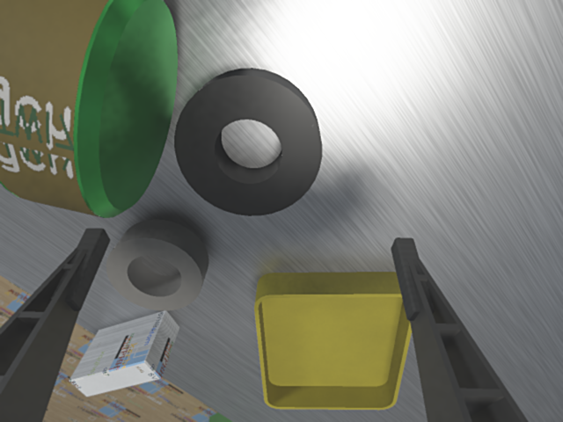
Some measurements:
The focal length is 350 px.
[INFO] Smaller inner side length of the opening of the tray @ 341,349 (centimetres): 9
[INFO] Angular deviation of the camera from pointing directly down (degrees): 31
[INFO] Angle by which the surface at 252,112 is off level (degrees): 0
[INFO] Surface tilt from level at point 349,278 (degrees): 90
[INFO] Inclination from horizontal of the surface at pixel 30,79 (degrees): 21
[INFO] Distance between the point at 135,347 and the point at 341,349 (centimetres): 14
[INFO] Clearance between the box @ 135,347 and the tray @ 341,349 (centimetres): 6
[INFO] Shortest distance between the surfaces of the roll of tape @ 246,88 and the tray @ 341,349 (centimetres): 5
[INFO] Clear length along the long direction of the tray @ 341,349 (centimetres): 11
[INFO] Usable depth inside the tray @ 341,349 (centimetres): 2
